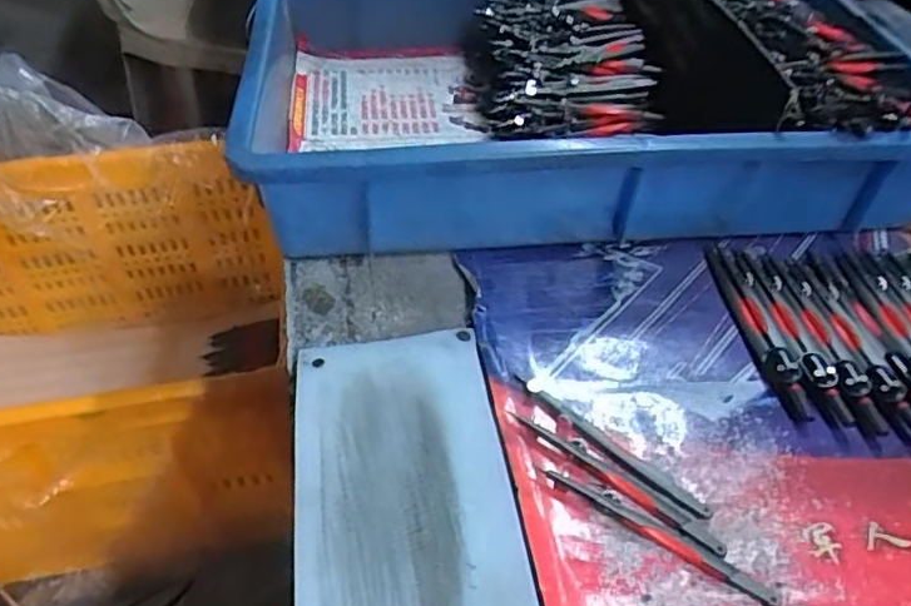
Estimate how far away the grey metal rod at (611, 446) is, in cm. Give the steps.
Edges: (516, 378), (710, 518)
Actual size across the view ≈ 11.3 cm
Apparent size = √((710 − 516)² + (518 − 378)²) = 239 px
Focal length ≈ 700 px
Depth = focal length × actual size / apparent size = 700 × 11.3 / 239 = 33.1 cm
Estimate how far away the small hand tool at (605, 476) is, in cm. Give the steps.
Edges: (516, 414), (726, 556)
Actual size across the view ≈ 11.4 cm
Apparent size = √((726 − 516)² + (556 − 414)²) = 254 px
Depth = focal length × actual size / apparent size = 700 × 11.4 / 254 = 31.4 cm
